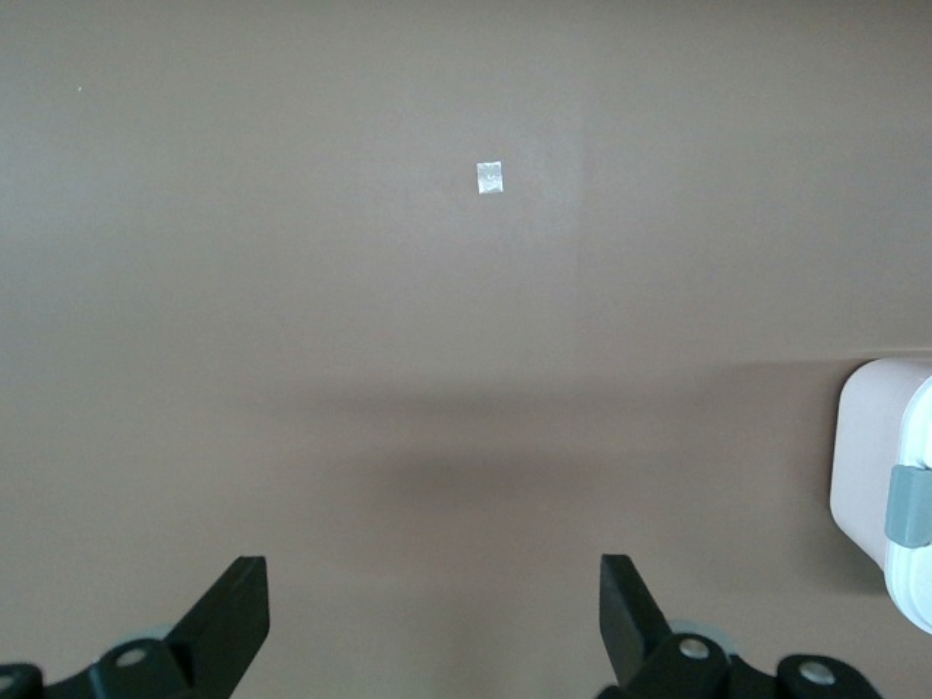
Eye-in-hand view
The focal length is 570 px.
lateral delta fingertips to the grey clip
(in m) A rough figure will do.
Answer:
0.35 meters right
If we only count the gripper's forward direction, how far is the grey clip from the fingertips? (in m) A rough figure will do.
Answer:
0.27 meters
